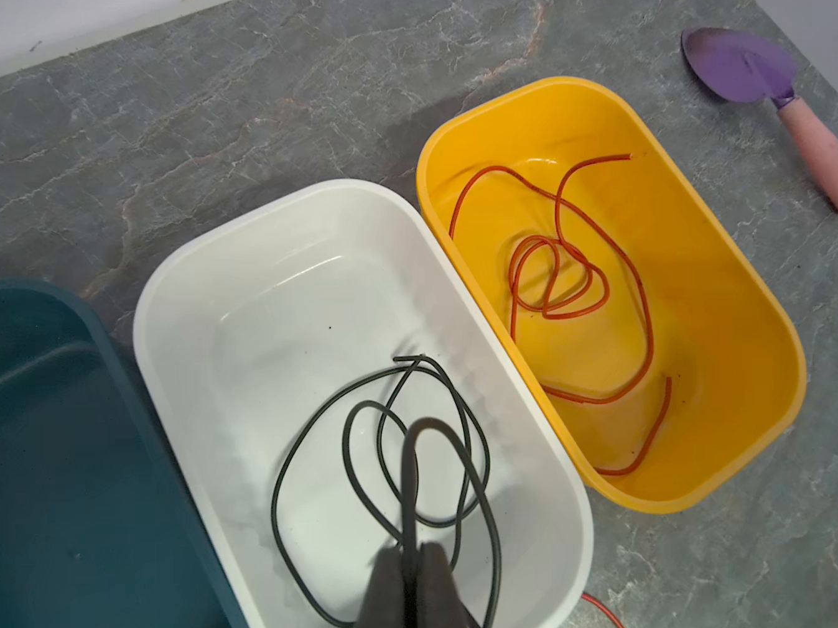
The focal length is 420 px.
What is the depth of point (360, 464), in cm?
26.2
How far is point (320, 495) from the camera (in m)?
0.254
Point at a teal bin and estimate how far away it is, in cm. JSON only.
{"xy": [10, 577], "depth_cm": 22.8}
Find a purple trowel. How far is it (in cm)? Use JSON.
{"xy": [744, 66], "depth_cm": 36.5}
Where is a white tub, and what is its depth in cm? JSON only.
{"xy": [316, 286], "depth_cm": 28.8}
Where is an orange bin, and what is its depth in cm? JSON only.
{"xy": [727, 344], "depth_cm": 28.3}
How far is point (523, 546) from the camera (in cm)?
24.3
